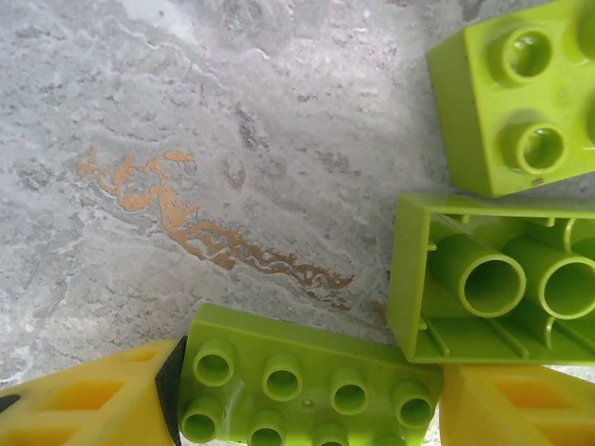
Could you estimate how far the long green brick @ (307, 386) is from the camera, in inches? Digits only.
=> 3.3
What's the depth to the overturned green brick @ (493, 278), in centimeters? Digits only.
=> 7.7
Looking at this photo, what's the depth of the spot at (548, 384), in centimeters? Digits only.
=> 6.6
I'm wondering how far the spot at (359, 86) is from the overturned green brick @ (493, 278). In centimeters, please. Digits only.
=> 5.1
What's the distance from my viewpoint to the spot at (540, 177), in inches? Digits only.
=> 2.7
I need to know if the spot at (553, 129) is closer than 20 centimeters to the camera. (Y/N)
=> Y
